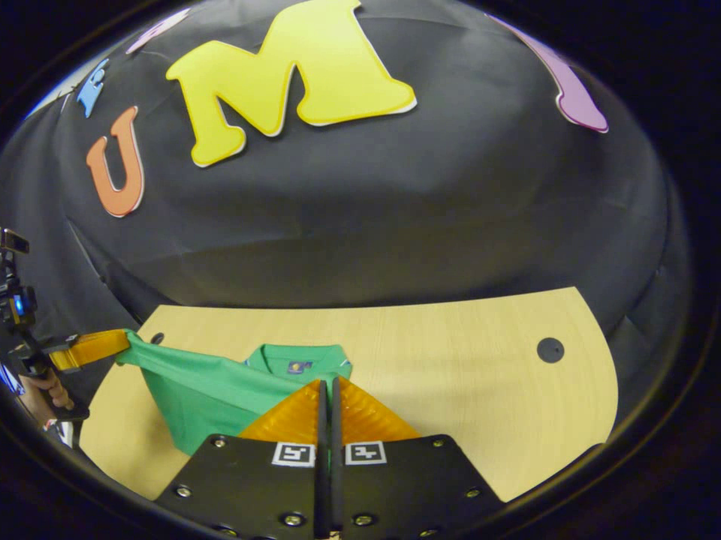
<question>how far is it the spot at pixel (250,324) to the spot at pixel (236,351)
[1] 34.4 cm
[2] 16.4 cm
[3] 7.8 cm
[4] 72.0 cm</question>
<answer>[3]</answer>
<question>What's the depth to the spot at pixel (482,360)?
[1] 60.1 cm
[2] 120.0 cm
[3] 30.1 cm
[4] 239.6 cm</question>
<answer>[3]</answer>
<question>For this image, is the camera closer to the spot at pixel (500,338) or not, when compared with the spot at pixel (514,375)?
[1] Yes
[2] No</question>
<answer>[2]</answer>
<question>i need the depth for the spot at pixel (171,133)
[1] 25.0 cm
[2] 12.4 cm</question>
<answer>[1]</answer>
<question>Given the spot at pixel (250,324) and the spot at pixel (236,351), return the one closer to the camera.
[1] the spot at pixel (250,324)
[2] the spot at pixel (236,351)</question>
<answer>[2]</answer>
<question>The spot at pixel (441,259) is how far from the camera?
[1] 52.9 cm
[2] 36.3 cm</question>
<answer>[2]</answer>
<question>Now find how far the spot at pixel (482,360) is from the spot at pixel (514,375).
[1] 6.1 cm
[2] 1.8 cm
[3] 3.3 cm</question>
<answer>[1]</answer>
